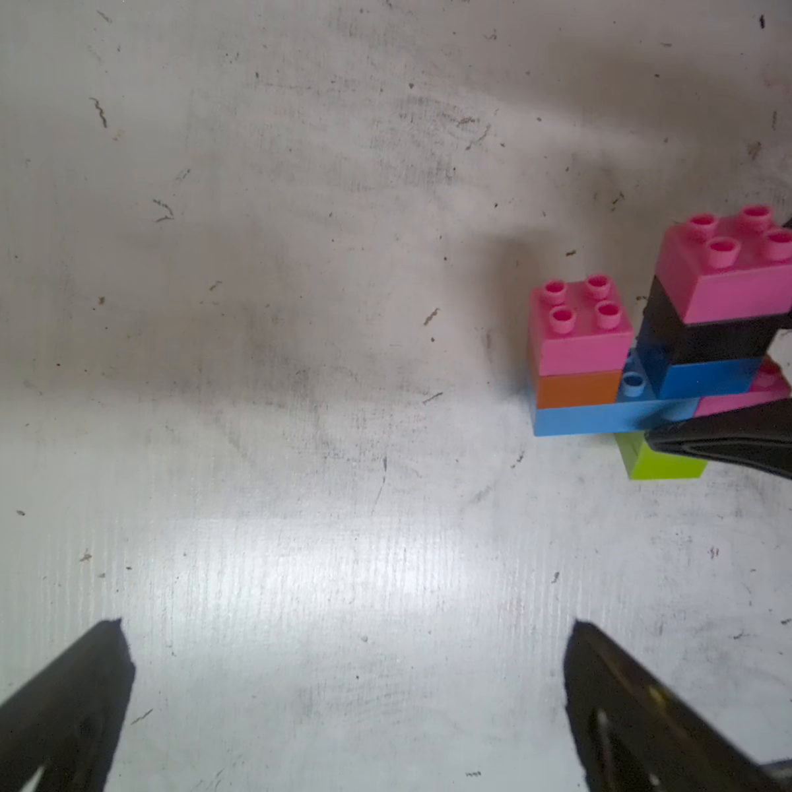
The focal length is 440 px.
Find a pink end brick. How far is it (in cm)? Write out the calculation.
Position in the image: (733, 265)
Endpoints: (728, 217), (741, 318)
Apparent size = sqrt((741 - 728)^2 + (318 - 217)^2) = 102 px
Actual size ≈ 3.7 cm
Distance = focal length * actual size / apparent size = 440 * 3.7 / 102 = 16.0 cm
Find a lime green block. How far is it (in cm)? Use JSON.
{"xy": [649, 466], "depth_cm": 22.6}
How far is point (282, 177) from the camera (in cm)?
19.7
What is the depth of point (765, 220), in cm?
16.3
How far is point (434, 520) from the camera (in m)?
0.224
